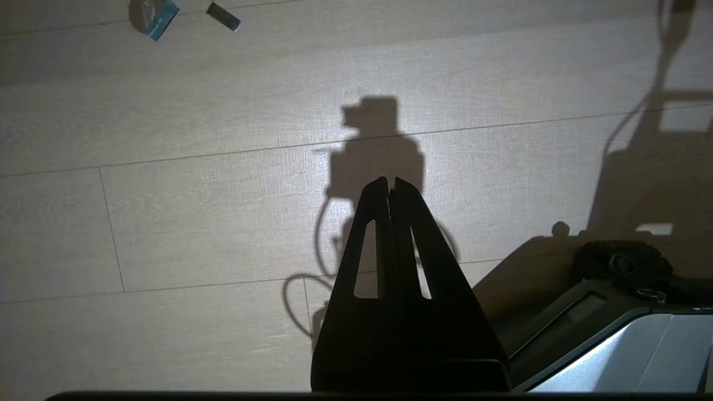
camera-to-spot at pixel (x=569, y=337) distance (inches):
12.8
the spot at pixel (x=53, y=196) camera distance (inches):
21.5
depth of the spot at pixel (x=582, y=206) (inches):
20.8
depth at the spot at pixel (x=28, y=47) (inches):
20.1
